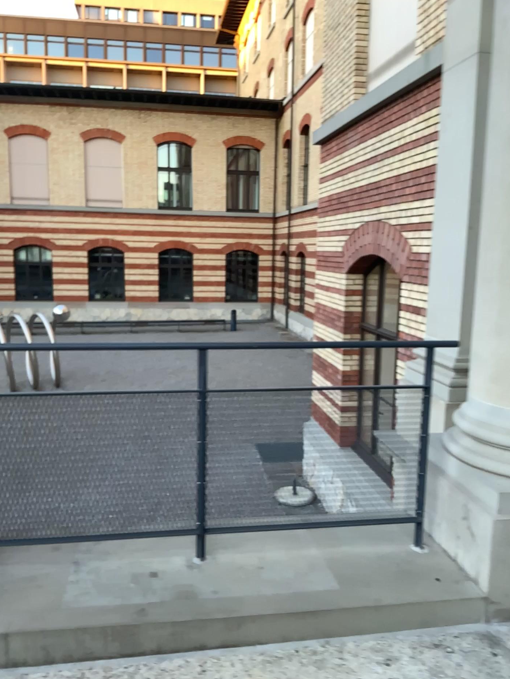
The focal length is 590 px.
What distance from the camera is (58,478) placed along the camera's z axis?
258cm

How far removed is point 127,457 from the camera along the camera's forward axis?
261 cm

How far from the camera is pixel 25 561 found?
2.65 meters

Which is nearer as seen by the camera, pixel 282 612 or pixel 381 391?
pixel 282 612

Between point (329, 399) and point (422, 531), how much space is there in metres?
0.86

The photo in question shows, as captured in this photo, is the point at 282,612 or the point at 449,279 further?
the point at 449,279

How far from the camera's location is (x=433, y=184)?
4717mm

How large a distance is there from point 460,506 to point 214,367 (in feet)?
4.41

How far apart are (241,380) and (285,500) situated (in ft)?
2.01

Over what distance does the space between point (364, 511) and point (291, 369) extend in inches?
31.6

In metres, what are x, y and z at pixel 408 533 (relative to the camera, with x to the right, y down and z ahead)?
(0.77, 0.97, 2.96)

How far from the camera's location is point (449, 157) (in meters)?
4.48

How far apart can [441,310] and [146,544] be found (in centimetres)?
292

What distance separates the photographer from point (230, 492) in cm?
274

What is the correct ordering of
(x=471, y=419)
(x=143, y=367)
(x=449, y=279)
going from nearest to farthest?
(x=143, y=367)
(x=471, y=419)
(x=449, y=279)

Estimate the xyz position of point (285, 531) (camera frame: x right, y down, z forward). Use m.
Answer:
(0.15, 0.96, 2.96)

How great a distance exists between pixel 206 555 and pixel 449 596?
1.08 metres

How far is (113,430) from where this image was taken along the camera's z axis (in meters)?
2.59

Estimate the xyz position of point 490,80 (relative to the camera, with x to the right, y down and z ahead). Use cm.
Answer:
(106, -117, 263)

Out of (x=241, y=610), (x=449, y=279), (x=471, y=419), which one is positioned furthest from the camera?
(x=449, y=279)

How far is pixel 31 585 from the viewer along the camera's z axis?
2.46 m

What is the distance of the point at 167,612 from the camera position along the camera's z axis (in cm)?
233

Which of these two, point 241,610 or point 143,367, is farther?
point 143,367
